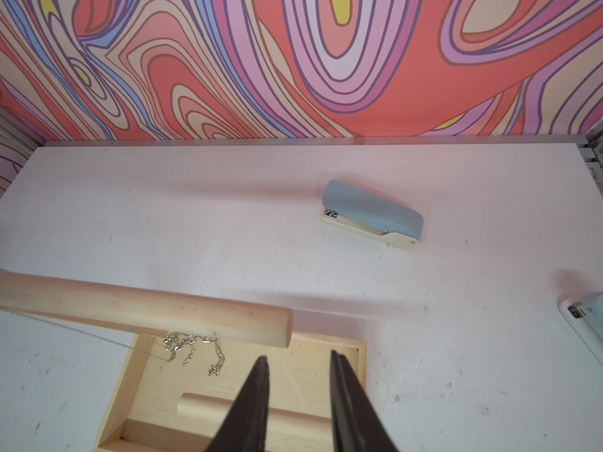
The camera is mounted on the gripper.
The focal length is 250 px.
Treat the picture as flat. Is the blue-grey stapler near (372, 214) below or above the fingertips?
Above
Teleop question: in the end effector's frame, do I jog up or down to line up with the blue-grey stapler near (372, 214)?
Down
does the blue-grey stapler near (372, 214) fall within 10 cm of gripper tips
No
